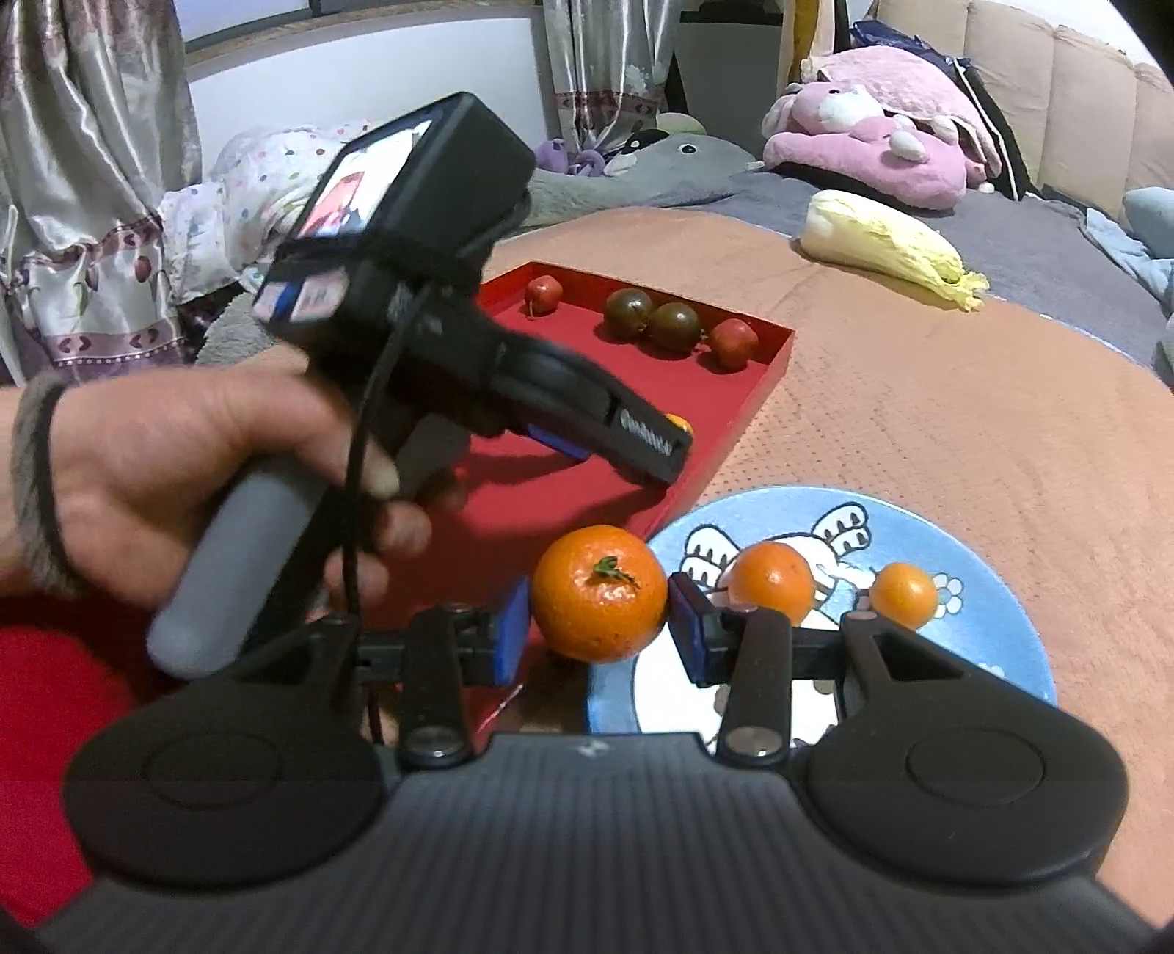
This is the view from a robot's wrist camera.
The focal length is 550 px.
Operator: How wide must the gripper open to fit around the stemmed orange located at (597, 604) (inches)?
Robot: 1.3
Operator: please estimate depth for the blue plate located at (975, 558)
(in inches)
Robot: 8.4
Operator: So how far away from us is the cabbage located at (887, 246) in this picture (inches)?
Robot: 18.4
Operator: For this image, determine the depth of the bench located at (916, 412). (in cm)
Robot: 32.7
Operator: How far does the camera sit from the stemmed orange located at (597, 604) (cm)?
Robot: 12.6
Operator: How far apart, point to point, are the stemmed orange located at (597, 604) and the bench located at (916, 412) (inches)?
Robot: 12.0
